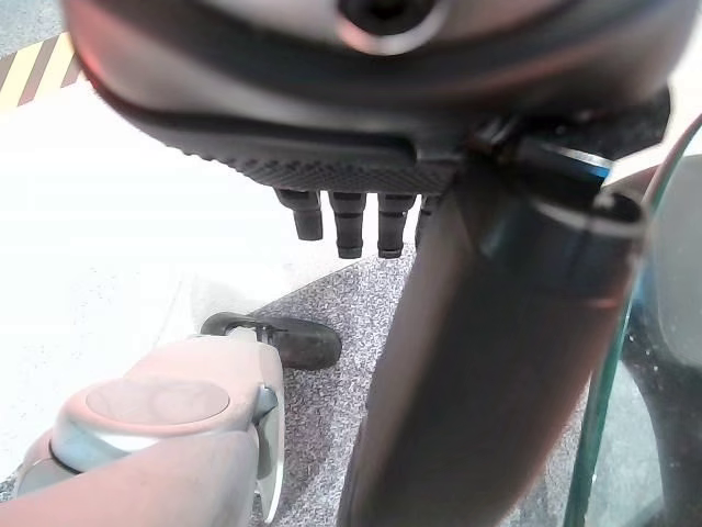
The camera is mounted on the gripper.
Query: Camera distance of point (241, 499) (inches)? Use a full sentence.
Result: Measured from the camera, point (241, 499) is 6.8 inches away.
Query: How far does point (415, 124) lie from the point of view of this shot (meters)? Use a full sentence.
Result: In this image, the depth of point (415, 124) is roughly 0.057 meters.
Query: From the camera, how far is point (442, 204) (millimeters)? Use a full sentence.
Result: Point (442, 204) has a depth from the camera of 71 millimeters.
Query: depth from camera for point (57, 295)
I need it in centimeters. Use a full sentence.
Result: The estimated depth of point (57, 295) from the camera is 47.4 centimeters.
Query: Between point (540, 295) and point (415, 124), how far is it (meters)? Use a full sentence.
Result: The real-world distance between point (415, 124) and point (540, 295) is approximately 0.037 meters.
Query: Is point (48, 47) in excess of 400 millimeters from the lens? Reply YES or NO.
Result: YES
